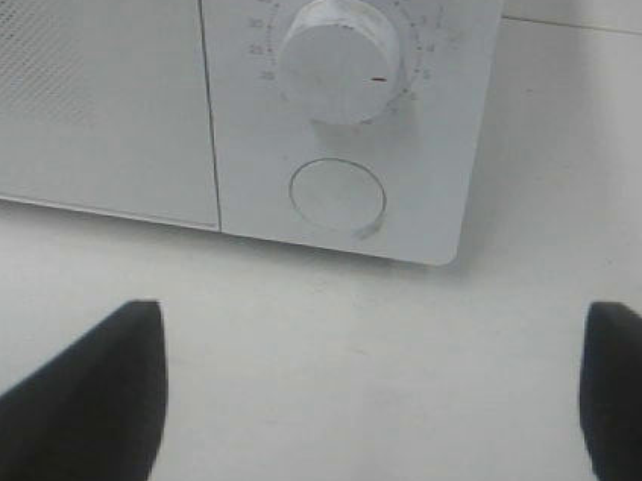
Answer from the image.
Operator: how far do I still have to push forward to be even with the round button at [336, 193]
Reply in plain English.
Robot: Approx. 15.7 centimetres.
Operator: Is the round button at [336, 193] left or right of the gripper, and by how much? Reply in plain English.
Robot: Around 1.1 centimetres left.
